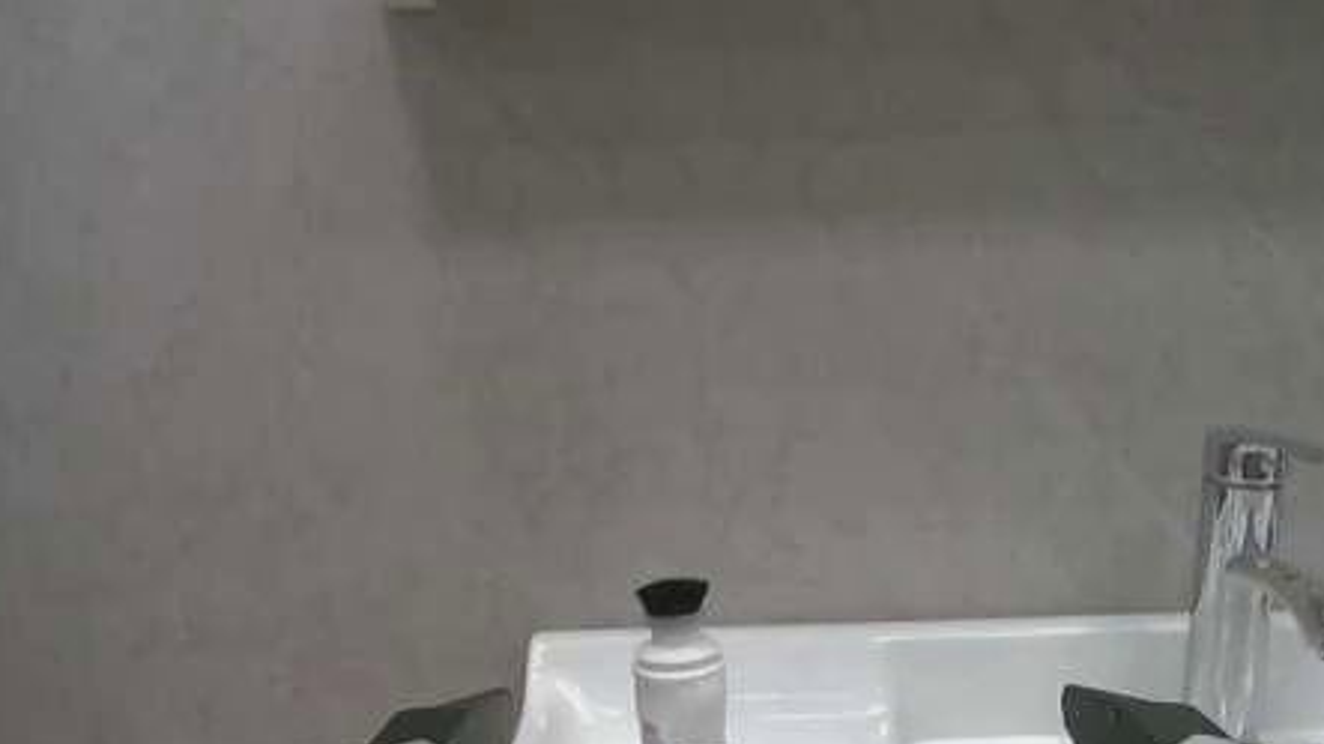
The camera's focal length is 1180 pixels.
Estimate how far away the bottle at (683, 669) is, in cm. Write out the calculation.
True size ≈ 3.8 cm
Edges: (635, 669), (724, 669)
Apparent size = 724 − 635 = 89 px
Distance = focal length × true size ÷ apparent size = 1180 × 3.8 ÷ 89 = 50.4 cm
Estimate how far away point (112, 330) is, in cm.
67.9
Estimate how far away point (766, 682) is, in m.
0.685
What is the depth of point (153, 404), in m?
0.686
